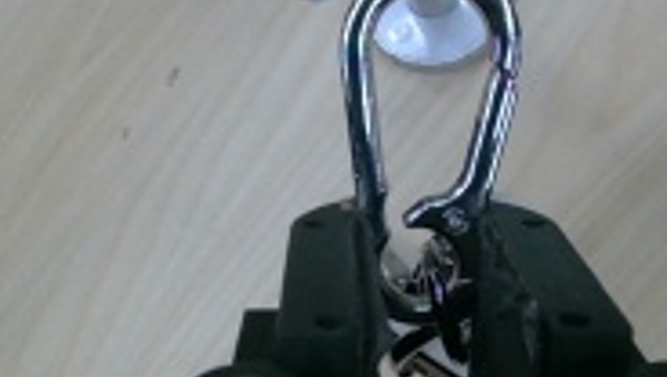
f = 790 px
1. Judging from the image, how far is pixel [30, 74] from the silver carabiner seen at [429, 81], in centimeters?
Looks like 18.0 centimeters.
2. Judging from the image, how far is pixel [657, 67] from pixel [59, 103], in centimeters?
Looks like 25.4 centimeters.
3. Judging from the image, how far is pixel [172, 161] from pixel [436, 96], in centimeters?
Looks like 11.7 centimeters.
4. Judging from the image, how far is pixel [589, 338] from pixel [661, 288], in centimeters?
Looks like 24.8 centimeters.
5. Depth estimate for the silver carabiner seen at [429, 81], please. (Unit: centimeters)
The camera is 32.1 centimeters from the silver carabiner seen at [429, 81].
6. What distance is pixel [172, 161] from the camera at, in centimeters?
That's 34.5 centimeters.
